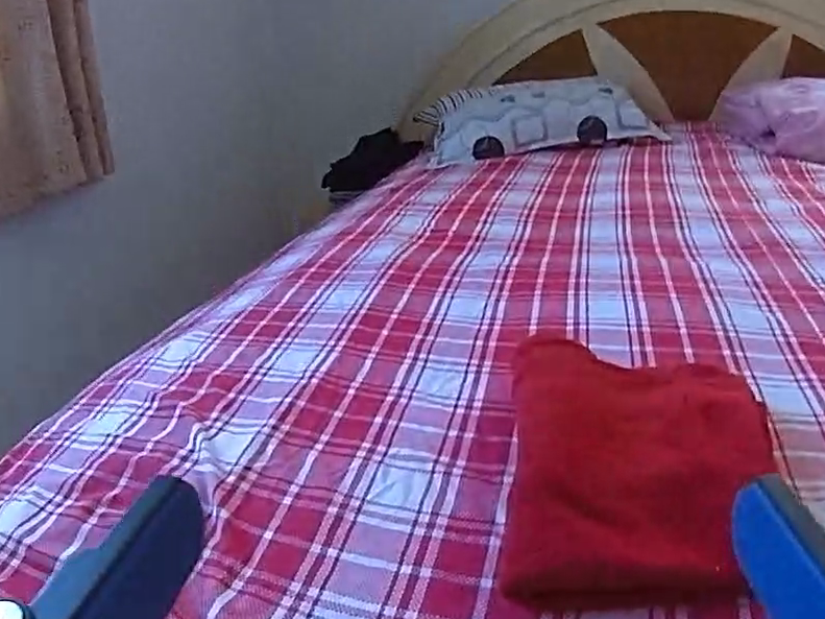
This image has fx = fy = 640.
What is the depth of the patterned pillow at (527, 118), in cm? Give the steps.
Actual size ≈ 53.1 cm
Opposite edges: (435, 130), (638, 105)
Size in the image = √((638 − 435)² + (130 − 105)²) = 205 px
Depth = focal length × actual size / size in the image = 640 × 53.1 / 205 = 165.8 cm
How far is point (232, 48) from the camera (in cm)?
188.1
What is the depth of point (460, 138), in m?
1.548
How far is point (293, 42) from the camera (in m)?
2.103
